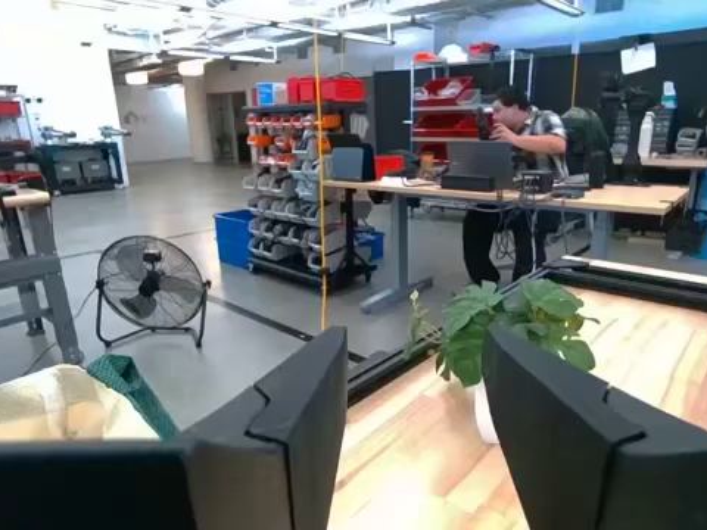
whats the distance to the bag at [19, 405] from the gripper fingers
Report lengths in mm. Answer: 200 mm
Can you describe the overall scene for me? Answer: This looks like a spacious workshop or lab with a grey floor, storage racks full of bins, and several work tables. A person in a checked shirt is at a desk in the background, near a laptop. In the foreground, dark gripper fingers reach over a wooden table with a potted plant.
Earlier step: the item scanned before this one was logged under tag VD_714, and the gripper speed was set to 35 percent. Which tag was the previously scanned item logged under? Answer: Tag VD_714.
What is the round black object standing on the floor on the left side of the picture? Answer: It is a black floor fan with a metal stand.
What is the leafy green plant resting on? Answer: The plant is in a white pot on a light wooden tabletop.
